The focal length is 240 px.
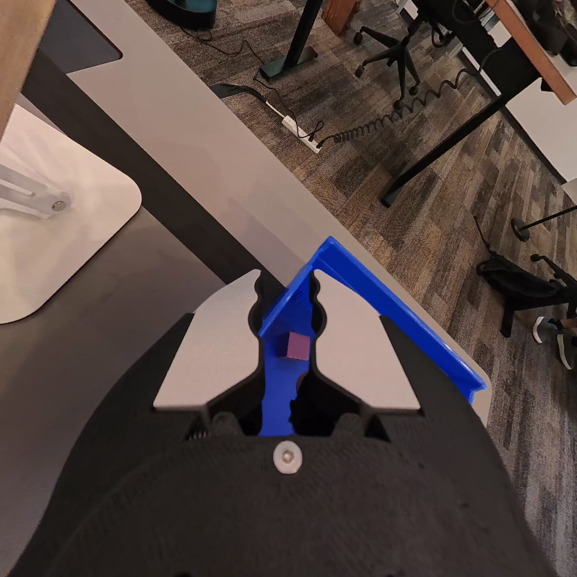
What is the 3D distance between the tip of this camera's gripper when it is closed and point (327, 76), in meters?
2.16

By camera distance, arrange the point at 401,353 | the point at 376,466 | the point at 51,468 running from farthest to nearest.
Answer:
1. the point at 51,468
2. the point at 401,353
3. the point at 376,466

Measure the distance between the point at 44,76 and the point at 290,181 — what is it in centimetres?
27.2

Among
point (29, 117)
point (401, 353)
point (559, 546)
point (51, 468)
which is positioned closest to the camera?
point (401, 353)

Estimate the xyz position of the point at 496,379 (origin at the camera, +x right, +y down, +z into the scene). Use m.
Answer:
(1.351, 0.589, 1.569)

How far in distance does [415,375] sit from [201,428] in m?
0.06

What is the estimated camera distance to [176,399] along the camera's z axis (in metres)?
0.06

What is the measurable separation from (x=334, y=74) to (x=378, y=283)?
85.71 inches

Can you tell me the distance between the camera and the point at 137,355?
21.1 centimetres

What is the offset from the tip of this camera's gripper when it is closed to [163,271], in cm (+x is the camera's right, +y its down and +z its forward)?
(-12.3, -0.8, 9.5)

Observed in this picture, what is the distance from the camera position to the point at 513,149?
9.398ft

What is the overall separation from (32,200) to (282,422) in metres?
0.28

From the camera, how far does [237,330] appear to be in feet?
0.28

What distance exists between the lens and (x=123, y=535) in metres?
0.04

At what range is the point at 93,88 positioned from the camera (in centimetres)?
25.9

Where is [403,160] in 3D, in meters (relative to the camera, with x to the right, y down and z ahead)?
(0.862, -0.962, 1.816)

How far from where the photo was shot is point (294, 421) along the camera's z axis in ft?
0.82

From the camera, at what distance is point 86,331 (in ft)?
0.66

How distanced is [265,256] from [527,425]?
7.307 ft

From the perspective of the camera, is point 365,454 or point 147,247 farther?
point 147,247

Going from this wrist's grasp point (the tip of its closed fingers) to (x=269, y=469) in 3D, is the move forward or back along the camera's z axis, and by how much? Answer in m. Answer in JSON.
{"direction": "back", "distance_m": 0.096}

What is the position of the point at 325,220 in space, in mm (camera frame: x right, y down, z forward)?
(54, -98, 347)

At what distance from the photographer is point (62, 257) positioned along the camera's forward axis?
8.11 inches

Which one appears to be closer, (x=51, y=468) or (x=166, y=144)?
(x=51, y=468)

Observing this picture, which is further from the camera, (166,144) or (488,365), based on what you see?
(488,365)

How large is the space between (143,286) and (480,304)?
2115mm

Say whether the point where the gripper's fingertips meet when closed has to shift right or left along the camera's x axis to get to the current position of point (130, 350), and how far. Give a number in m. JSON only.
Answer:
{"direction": "left", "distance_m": 0.137}
